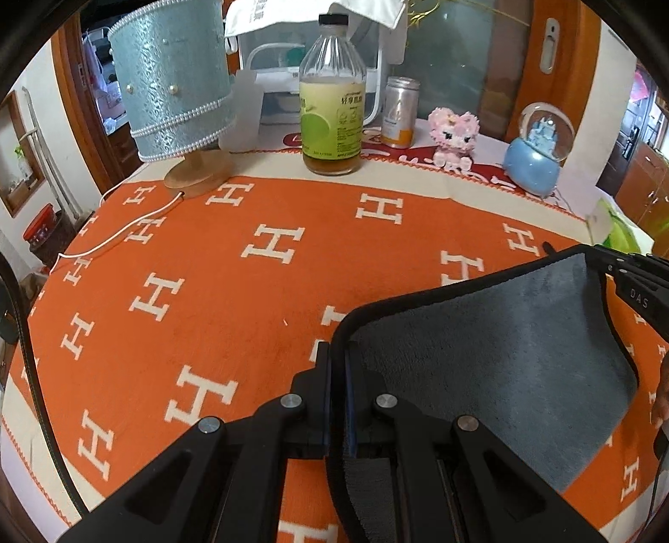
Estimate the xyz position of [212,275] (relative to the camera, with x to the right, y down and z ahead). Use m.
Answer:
(-0.105, 0.002, 0.209)

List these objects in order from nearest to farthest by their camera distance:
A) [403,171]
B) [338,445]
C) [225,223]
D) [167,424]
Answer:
[338,445] < [167,424] < [225,223] < [403,171]

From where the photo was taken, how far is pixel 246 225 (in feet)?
0.81

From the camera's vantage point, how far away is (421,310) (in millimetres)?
175

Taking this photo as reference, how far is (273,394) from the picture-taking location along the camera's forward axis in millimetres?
151

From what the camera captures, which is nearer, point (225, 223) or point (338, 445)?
point (338, 445)

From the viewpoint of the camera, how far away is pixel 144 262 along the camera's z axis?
21.9cm

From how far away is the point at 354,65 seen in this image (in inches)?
8.34

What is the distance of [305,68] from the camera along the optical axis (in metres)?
0.21

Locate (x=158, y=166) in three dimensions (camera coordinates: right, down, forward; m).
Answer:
(-0.302, -0.186, 0.354)

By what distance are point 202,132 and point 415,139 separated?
33.7 cm

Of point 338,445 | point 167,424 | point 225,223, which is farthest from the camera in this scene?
point 225,223

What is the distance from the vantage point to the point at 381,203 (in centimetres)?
27.1

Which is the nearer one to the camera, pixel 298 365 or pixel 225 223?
pixel 298 365

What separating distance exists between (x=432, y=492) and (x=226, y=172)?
35.5cm

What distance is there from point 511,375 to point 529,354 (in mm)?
28

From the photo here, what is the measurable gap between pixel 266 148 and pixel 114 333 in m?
0.32

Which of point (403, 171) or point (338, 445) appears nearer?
point (338, 445)

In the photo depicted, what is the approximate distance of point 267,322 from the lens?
0.600ft

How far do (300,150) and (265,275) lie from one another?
9.08 inches

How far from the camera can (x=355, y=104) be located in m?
0.24

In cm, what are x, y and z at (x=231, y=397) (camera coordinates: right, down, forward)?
(-6.7, 8.1, 14.8)

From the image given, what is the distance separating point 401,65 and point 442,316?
22.69 inches
